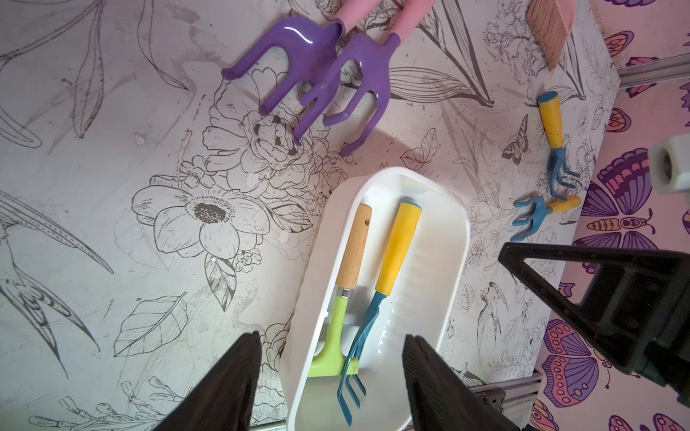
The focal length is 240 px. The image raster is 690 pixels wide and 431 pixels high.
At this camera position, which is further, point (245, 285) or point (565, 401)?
point (565, 401)

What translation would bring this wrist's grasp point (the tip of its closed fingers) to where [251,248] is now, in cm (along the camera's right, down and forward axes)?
(-7.4, -1.9, 12.2)

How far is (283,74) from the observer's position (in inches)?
8.26

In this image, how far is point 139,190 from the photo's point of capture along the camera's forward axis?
0.174 meters

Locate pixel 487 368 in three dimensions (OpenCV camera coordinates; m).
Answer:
(0.297, 0.283, 0.464)

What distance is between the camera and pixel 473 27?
308 mm

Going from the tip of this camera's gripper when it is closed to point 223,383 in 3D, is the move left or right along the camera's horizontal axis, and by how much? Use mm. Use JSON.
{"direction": "left", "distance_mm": 31}

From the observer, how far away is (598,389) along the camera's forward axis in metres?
0.525

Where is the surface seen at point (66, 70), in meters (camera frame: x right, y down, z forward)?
(-0.165, -0.082, 0.148)

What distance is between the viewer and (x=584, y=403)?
53.6cm

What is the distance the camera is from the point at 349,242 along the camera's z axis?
0.782 ft

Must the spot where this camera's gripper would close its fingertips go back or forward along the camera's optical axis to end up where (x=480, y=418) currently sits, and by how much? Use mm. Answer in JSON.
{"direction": "back", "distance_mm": 39}

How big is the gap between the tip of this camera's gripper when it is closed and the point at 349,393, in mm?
229

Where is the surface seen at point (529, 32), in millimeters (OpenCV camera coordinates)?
(298, -255, 366)

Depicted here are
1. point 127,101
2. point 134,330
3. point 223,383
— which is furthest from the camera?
point 134,330

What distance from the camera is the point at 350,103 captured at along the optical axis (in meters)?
0.222

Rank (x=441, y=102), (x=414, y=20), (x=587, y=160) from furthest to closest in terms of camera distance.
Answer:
1. (x=587, y=160)
2. (x=441, y=102)
3. (x=414, y=20)

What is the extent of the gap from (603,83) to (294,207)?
73.3cm

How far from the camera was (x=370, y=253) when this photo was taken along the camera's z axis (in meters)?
0.280

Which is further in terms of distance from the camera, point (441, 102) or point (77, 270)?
point (441, 102)

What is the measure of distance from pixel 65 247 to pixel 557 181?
0.712 meters

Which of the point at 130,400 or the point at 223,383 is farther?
the point at 130,400

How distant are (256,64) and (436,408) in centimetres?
23.0

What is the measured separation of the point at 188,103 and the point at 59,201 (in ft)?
0.331

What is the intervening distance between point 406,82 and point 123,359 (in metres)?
0.353

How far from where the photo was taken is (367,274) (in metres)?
0.283

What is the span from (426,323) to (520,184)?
1.020ft
